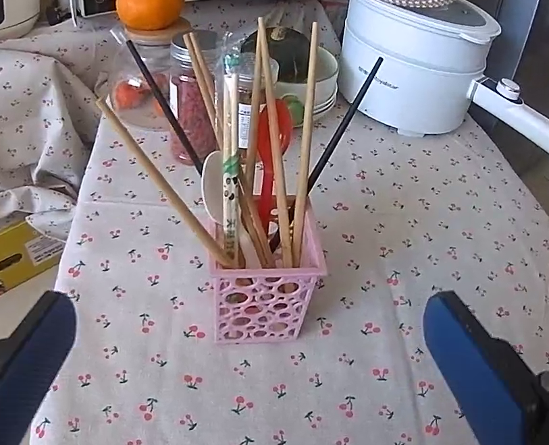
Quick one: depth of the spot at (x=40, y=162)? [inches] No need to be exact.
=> 22 inches.
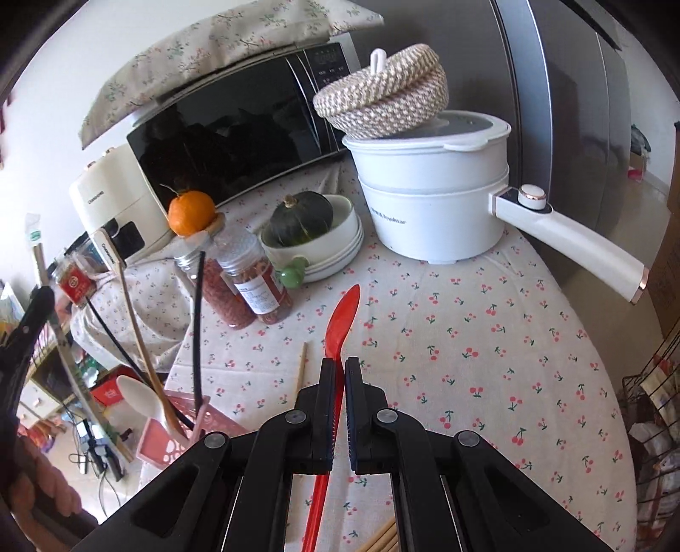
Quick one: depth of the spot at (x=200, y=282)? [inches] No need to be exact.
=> 6 inches.
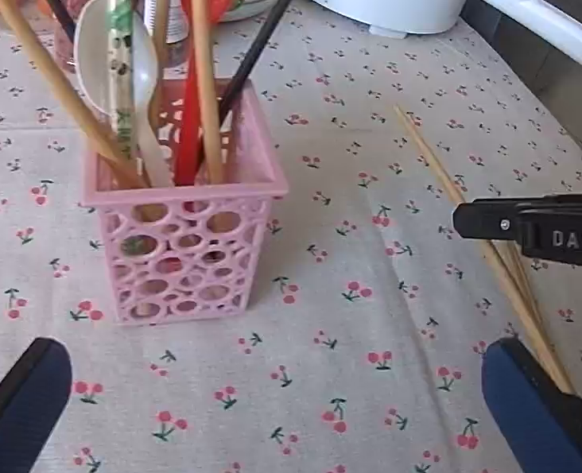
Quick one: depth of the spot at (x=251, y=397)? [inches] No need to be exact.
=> 9 inches.
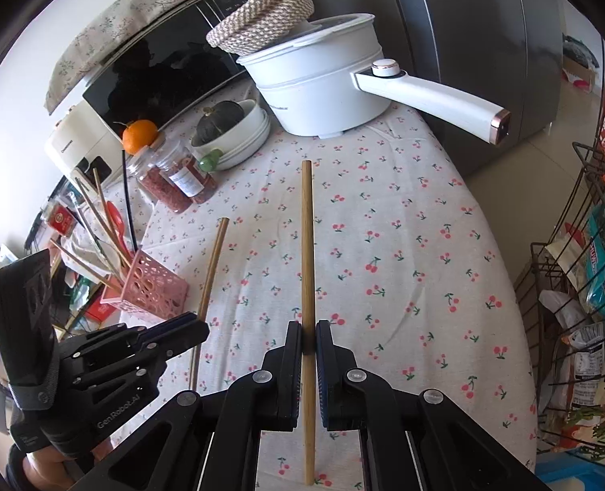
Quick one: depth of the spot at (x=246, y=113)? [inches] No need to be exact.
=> 17 inches.
